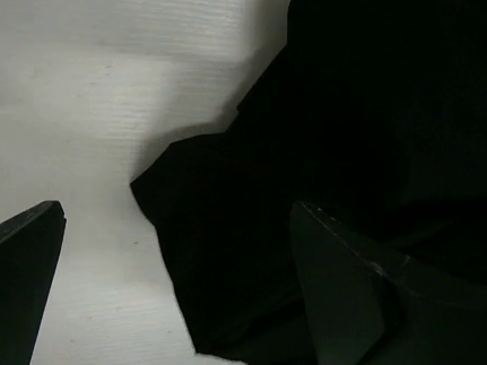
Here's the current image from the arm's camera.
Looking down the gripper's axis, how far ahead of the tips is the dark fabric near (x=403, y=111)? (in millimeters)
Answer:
33 mm from the fingertips.
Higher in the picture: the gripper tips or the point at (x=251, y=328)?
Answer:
In the picture, the gripper tips appear higher than the point at (x=251, y=328).
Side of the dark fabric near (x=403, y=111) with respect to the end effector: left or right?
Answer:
Right.
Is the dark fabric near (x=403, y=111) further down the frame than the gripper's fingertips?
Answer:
No.
